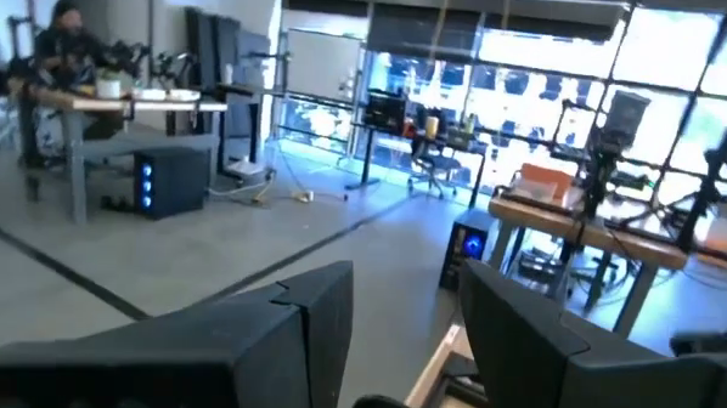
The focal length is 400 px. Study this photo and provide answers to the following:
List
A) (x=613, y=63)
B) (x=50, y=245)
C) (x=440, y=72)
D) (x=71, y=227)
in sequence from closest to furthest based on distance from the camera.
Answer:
(x=50, y=245) → (x=71, y=227) → (x=613, y=63) → (x=440, y=72)

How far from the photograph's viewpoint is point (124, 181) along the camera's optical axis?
3173mm

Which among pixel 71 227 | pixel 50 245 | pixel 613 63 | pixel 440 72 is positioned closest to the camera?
pixel 50 245

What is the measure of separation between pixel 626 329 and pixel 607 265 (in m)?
1.297

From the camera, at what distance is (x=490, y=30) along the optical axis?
424.4 cm

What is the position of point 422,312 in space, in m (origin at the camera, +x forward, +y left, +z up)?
(2.334, -0.352, -0.649)

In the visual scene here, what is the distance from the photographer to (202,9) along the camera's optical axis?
3776 millimetres

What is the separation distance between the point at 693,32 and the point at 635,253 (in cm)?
326.8

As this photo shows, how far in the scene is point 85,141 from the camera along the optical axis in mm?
2731

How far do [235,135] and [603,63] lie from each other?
378.6cm

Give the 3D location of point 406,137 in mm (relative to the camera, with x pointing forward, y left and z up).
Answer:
(4334, -475, 727)

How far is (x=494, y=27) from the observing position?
4252mm

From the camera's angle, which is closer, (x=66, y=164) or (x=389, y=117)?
(x=66, y=164)

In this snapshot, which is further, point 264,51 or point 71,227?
point 264,51

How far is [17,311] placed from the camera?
181.9cm

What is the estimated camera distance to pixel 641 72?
3675mm

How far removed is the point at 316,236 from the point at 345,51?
2.549m

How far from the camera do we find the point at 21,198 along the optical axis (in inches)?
116.66

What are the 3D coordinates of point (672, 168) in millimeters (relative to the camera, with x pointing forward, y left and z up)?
(3200, -2576, 300)

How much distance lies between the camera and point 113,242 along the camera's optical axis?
258.4cm

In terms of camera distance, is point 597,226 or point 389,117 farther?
point 389,117

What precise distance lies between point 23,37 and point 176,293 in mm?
2662

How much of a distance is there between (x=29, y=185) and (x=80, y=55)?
1199mm
